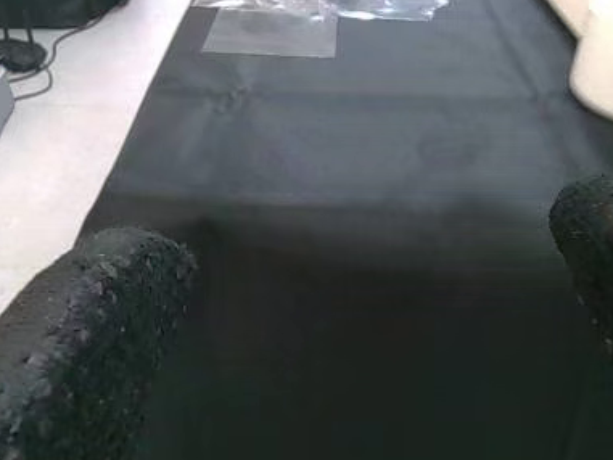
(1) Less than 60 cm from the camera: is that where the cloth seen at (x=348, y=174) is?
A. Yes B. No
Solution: A
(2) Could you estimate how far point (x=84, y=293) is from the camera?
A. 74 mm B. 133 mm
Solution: A
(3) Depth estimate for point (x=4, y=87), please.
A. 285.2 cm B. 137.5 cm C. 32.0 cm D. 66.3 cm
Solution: B
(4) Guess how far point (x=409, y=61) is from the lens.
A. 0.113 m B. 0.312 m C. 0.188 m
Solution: B
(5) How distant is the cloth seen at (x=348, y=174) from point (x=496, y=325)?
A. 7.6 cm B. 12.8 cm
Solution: A
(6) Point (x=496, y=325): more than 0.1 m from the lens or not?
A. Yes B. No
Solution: A
